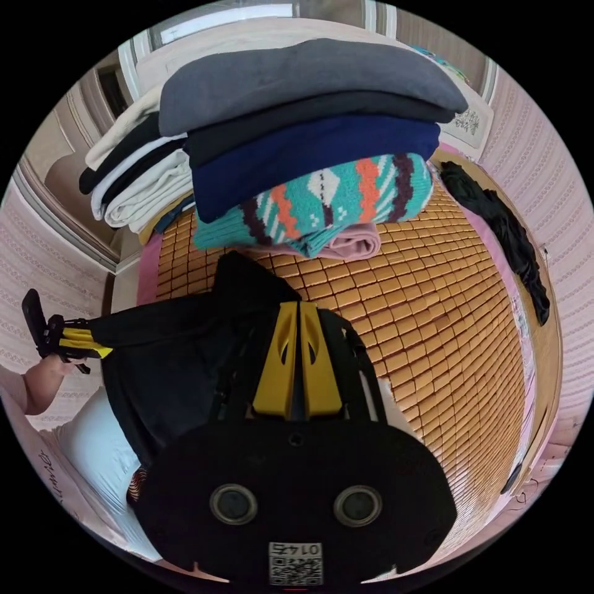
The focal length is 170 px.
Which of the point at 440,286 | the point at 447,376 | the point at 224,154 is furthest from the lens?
the point at 440,286

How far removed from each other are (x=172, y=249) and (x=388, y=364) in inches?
18.15

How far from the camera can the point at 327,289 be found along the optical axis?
10.47 inches

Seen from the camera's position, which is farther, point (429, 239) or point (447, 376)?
point (429, 239)

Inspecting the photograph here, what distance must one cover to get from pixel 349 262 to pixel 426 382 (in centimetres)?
23.8

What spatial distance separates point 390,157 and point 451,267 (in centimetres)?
28.7

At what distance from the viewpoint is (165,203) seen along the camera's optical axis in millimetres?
278

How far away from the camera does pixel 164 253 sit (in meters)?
0.304

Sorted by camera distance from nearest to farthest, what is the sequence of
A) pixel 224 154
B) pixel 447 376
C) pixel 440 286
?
pixel 224 154 → pixel 447 376 → pixel 440 286

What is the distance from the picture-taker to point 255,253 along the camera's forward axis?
0.917ft

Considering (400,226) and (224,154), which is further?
(400,226)

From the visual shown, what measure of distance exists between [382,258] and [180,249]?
1.308ft

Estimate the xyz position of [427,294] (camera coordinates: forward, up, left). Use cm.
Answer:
(26.5, 1.6, -23.3)

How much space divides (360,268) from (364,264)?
11 millimetres

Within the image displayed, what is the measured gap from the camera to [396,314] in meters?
0.253

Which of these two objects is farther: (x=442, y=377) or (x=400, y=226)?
(x=400, y=226)

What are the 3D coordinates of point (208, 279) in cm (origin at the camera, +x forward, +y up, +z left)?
(27.4, 4.1, 15.6)

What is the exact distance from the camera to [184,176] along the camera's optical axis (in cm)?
25.4

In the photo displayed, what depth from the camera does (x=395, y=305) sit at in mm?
257

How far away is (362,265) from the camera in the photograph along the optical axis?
0.278 m

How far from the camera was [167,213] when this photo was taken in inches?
11.84

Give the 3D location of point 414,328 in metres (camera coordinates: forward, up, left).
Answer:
(0.245, -0.042, -0.188)

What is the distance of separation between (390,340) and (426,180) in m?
0.228
